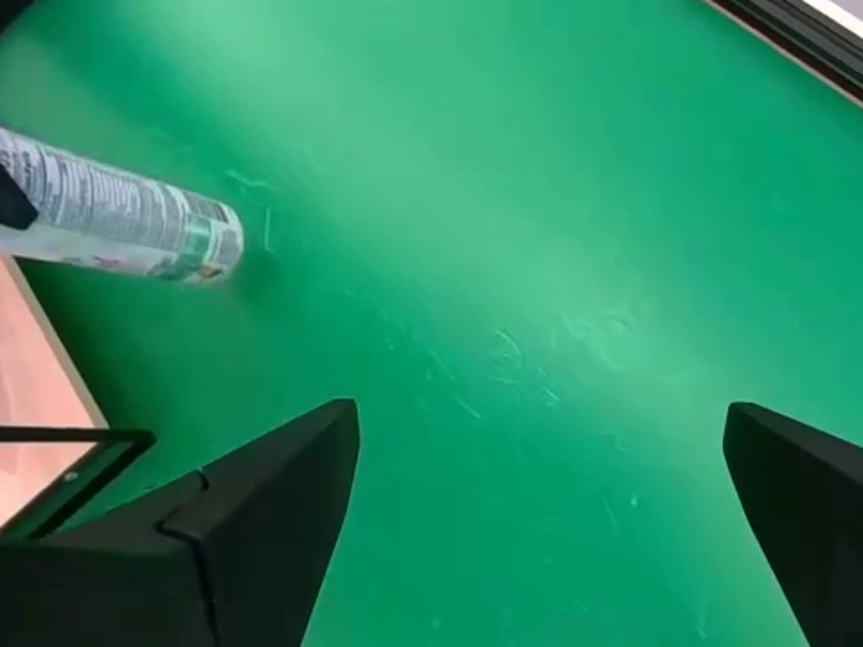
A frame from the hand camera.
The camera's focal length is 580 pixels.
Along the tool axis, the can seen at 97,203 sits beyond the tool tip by 209 mm.
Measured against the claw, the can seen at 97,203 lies left.
